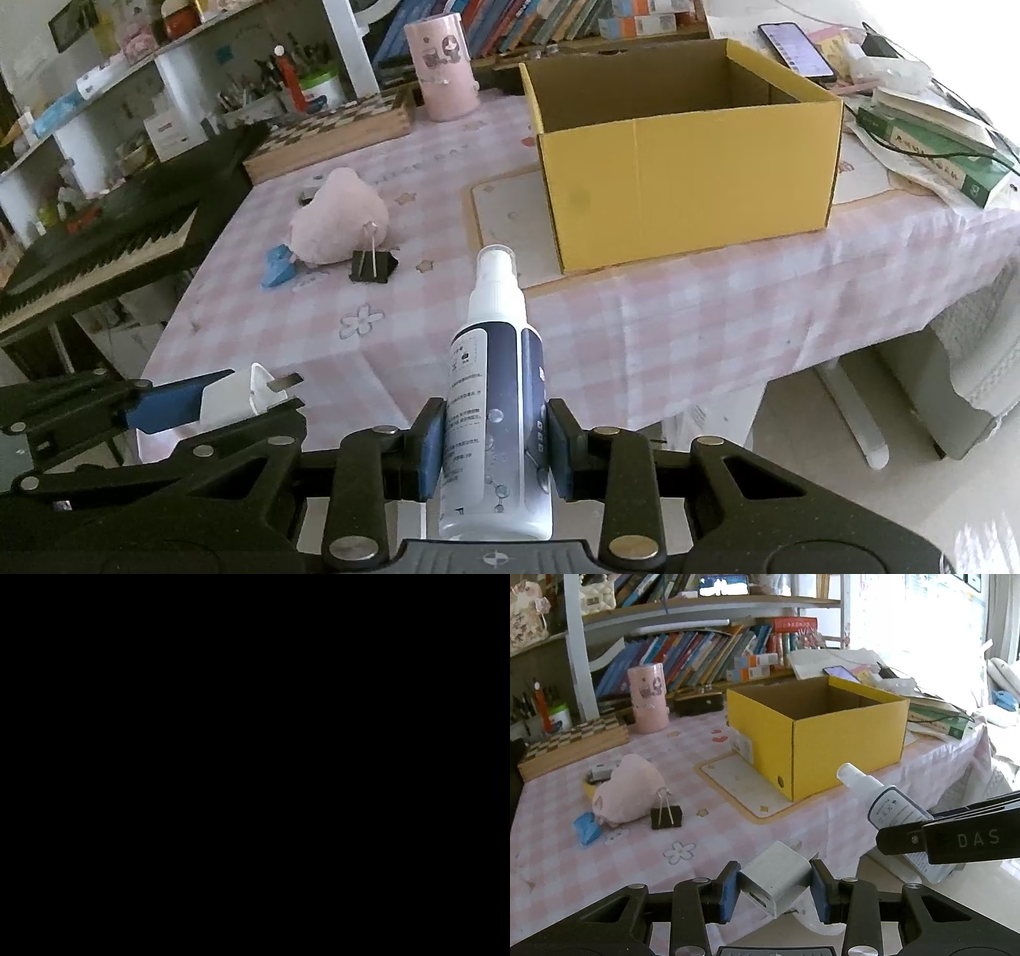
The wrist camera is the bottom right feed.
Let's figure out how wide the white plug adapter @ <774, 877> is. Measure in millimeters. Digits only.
33
